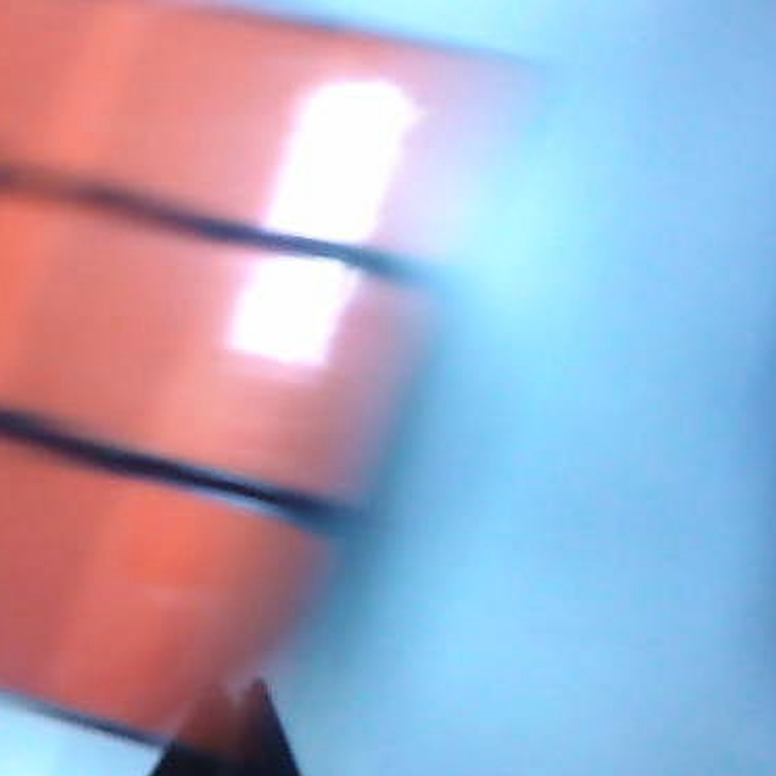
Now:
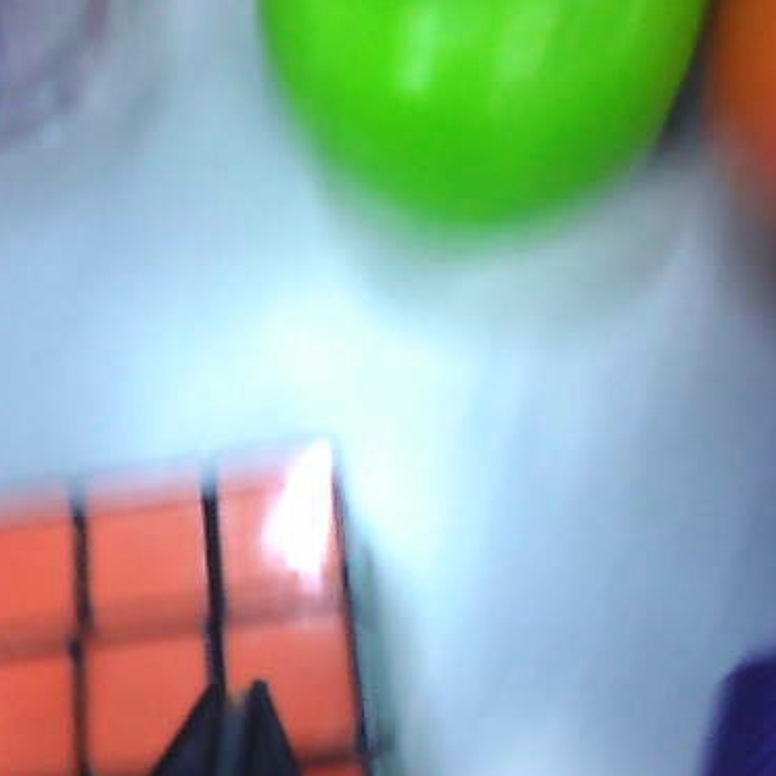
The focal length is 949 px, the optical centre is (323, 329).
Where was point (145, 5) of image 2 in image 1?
out of view
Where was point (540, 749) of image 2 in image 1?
[624, 376]
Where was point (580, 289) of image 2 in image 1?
out of view
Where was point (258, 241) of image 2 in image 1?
out of view
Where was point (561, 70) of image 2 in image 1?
out of view
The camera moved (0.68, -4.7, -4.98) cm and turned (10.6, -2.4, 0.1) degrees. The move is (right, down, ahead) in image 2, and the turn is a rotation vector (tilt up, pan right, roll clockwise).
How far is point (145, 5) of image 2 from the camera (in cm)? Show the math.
Same point in image 1: out of view, so can't triangulate
Depth ≈ 24.6 cm
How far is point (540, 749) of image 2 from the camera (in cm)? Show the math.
Same point in image 1: (624, 376)
Lens distortion: small
Corrected for the turn = (624, 376) rotated by (-10.6, 2.4, -0.1) degrees = (678, 557)
Shift in y = 557 - 749 = -192 px
Pixels from centre = 557 - 329 = 228 px
Depth = (focal length · move down - pixels from centre · move ahead) / shift = (949 · (-4.7) - 228 · (-4.98)) / (-192) = (-4460.3 - (-1135.44)) / (-192) = -3324.86 / (-192) = 17.3 cm
